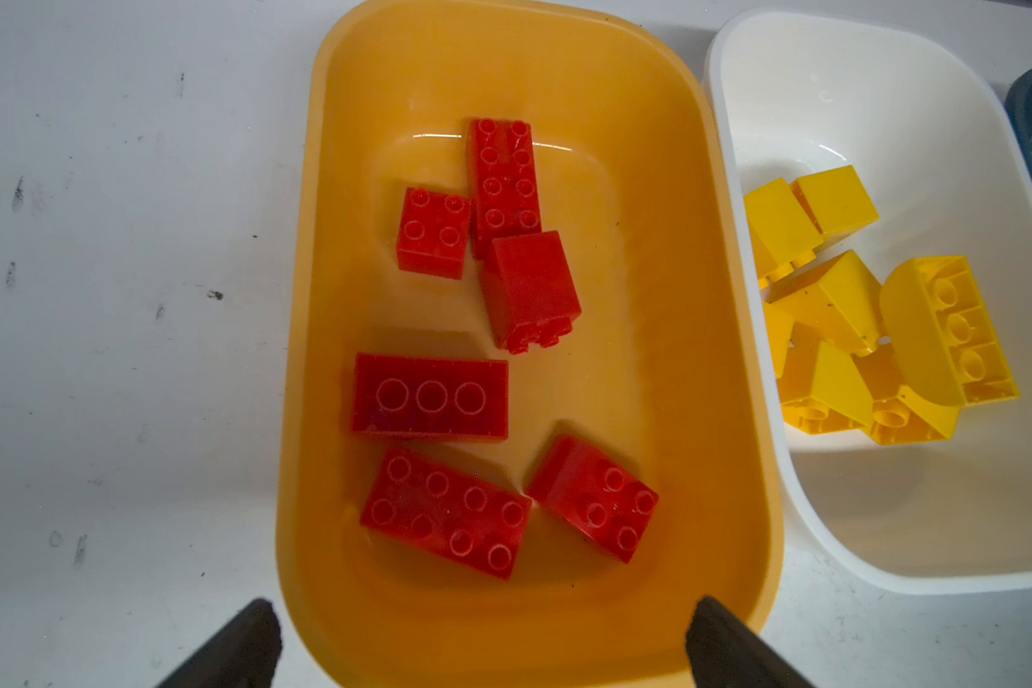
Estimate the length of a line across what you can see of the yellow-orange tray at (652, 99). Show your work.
Real size ≈ 16.1 cm
Edges: (287, 360), (756, 360)
Apparent size = 756 − 287 = 469 px
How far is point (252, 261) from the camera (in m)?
0.204
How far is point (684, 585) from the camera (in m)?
0.164
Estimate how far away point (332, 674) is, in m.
0.116
